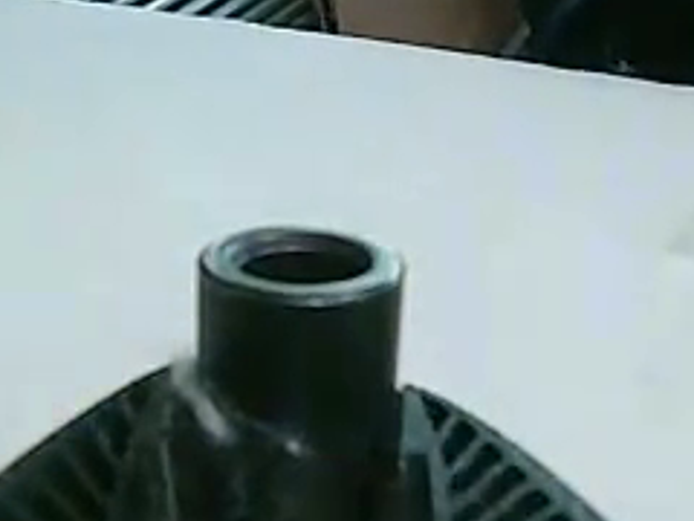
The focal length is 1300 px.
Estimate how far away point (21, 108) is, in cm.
49.1
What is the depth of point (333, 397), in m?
0.127
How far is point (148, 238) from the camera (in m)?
0.403
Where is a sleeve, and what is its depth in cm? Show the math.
Position in the image: (299, 406)
Endpoints: (172, 437), (400, 437)
Span in the image = 400 − 172 = 228 px
True span ≈ 2.3 cm
Distance from the camera = focal length × true span ÷ span in the image = 1300 × 2.3 ÷ 228 = 13.1 cm
